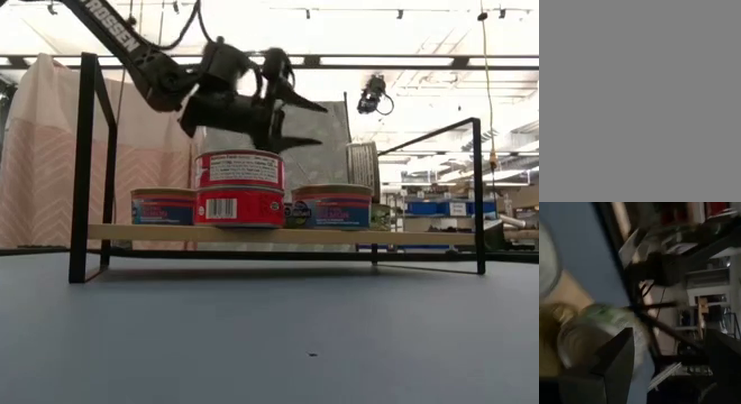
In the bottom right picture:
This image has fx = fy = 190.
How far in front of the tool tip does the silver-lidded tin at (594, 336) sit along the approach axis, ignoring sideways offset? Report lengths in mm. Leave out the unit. 42
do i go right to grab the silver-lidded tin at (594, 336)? No.
